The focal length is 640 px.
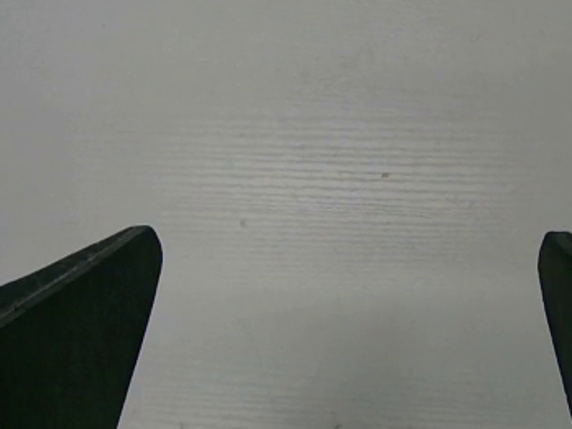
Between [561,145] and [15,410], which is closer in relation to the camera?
[15,410]

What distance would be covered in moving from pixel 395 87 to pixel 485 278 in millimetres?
105

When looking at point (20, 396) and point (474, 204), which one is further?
point (474, 204)

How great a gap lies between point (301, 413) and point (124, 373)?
0.190 m

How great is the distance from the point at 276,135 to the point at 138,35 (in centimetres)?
8.9

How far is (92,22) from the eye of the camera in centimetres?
34.1

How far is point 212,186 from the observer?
327 mm

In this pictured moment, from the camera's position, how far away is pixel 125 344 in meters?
0.138

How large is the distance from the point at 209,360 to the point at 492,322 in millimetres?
137

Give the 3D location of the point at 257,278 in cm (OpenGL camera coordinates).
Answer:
(-1.3, -3.1, -32.1)

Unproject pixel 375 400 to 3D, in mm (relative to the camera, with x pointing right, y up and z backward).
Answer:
(43, -88, -310)

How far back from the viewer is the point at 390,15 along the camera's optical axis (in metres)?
0.323

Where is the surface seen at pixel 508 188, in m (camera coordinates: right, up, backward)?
(0.111, 0.013, -0.309)

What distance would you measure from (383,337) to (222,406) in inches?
3.27

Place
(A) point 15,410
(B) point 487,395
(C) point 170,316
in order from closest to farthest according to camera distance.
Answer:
(A) point 15,410 → (B) point 487,395 → (C) point 170,316

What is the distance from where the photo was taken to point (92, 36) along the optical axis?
340mm

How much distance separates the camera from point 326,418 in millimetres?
312

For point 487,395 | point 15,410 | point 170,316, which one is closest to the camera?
point 15,410

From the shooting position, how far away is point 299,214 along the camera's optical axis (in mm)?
321

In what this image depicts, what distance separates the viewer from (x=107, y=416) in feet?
0.428

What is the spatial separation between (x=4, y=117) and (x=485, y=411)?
0.918 ft

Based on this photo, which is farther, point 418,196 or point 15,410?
point 418,196

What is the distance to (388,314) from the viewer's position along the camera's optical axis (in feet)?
1.024
